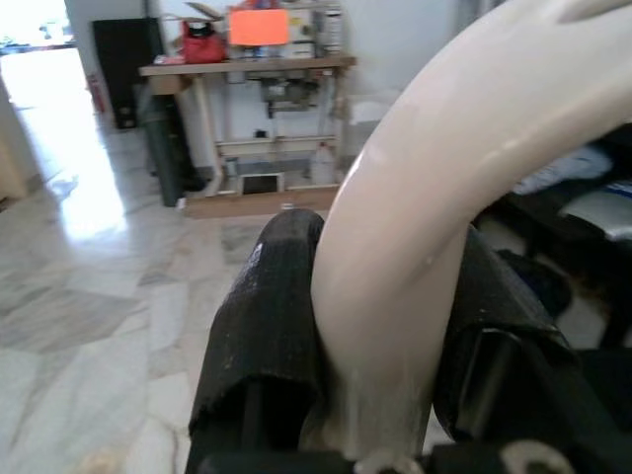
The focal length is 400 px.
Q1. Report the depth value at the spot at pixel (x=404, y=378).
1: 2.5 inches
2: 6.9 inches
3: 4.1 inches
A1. 1

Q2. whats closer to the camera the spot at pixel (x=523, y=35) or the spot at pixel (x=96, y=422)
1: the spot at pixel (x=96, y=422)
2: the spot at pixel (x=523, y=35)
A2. 2

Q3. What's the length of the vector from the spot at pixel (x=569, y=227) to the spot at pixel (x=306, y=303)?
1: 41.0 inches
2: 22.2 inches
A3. 1

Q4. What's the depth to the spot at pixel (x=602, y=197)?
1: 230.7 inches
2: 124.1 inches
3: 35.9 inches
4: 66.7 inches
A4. 3

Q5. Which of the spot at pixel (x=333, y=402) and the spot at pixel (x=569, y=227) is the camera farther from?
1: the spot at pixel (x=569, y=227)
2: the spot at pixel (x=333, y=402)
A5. 1

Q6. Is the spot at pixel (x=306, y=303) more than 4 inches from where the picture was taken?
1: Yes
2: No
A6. 2

